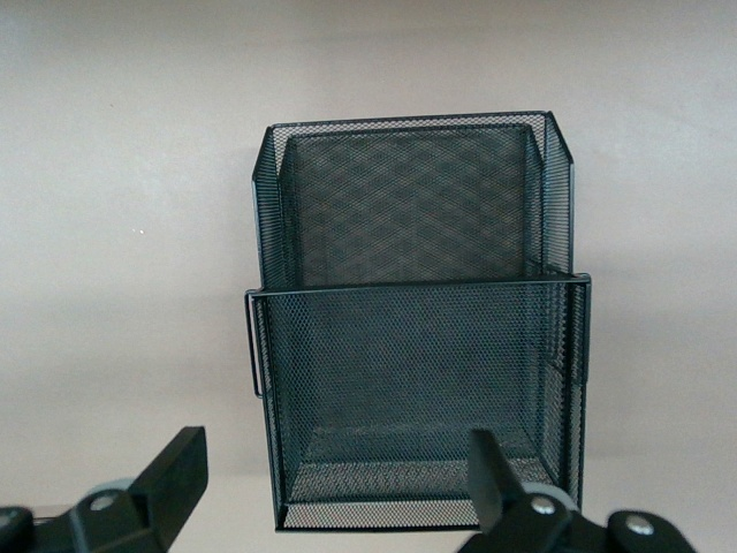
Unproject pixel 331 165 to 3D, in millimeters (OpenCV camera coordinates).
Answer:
(-41, -116, 459)

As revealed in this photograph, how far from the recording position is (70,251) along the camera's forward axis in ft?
1.600

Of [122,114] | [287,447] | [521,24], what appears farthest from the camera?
[122,114]

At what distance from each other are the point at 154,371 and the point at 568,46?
559mm

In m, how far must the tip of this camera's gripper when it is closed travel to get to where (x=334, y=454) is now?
0.327

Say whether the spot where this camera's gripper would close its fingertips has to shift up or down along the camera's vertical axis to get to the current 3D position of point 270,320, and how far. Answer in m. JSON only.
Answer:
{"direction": "up", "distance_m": 0.026}

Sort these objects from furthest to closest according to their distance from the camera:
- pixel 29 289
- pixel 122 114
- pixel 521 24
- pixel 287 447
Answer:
pixel 29 289 > pixel 122 114 > pixel 521 24 > pixel 287 447

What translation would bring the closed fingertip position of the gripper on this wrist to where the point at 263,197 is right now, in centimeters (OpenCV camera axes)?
(-7.7, -12.6, 20.0)

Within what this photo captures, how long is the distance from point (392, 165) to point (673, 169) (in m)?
0.286

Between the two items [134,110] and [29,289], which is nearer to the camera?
[134,110]

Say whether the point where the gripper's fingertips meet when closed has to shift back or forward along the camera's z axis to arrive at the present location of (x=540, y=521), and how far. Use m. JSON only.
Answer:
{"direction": "back", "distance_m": 0.064}

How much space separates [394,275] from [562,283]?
18.0 cm

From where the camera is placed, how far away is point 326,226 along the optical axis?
469 millimetres

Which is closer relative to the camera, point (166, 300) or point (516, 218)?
point (516, 218)

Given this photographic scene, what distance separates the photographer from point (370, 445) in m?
0.475

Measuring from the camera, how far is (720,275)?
0.463 metres

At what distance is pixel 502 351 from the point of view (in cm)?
46.6

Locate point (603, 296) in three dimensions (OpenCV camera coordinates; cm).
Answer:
(24.8, 2.0, 47.2)

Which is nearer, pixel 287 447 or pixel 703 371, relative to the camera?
pixel 287 447

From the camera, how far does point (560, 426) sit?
370 mm

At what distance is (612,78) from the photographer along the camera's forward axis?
1.436ft

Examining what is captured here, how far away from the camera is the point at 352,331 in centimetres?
46.8

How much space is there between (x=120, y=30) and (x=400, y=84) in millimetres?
290

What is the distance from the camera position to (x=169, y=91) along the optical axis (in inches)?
17.98

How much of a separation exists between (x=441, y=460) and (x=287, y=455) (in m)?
0.171

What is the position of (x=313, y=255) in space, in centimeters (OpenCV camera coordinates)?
(-6.1, -2.5, 47.5)

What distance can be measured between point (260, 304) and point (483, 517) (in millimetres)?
249
